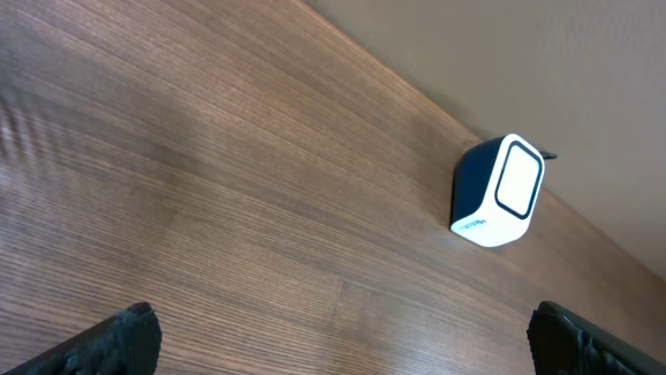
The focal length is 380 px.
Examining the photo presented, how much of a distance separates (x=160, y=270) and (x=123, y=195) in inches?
2.41

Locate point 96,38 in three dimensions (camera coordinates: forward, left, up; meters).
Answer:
(0.297, 0.185, 0.116)

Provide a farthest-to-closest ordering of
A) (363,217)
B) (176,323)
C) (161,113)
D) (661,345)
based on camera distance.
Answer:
1. (661,345)
2. (363,217)
3. (161,113)
4. (176,323)

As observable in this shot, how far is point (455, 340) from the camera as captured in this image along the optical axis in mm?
420

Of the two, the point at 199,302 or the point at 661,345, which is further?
the point at 661,345

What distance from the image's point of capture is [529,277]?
1.753 ft

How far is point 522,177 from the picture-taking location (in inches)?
17.50

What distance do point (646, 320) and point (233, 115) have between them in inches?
34.98

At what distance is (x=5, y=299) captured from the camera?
0.228m

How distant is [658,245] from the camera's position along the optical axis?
709mm

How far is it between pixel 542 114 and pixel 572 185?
0.621 ft

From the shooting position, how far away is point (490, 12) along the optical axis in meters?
0.397

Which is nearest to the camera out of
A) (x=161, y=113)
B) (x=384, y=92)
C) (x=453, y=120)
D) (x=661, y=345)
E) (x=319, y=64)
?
(x=161, y=113)

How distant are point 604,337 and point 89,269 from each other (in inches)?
11.21

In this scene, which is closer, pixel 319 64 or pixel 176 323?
pixel 176 323

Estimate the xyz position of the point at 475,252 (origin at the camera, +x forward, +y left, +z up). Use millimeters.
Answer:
(481, -186, -84)

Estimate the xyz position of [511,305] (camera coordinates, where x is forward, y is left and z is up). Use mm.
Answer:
(493, -240, -159)

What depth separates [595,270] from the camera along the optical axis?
2.162ft

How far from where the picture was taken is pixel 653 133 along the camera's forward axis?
0.480m

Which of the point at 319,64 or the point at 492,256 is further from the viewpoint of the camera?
the point at 492,256

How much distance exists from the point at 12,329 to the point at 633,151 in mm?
698

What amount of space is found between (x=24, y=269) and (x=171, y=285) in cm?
8.6

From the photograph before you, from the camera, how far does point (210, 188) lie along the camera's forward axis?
31.4 cm
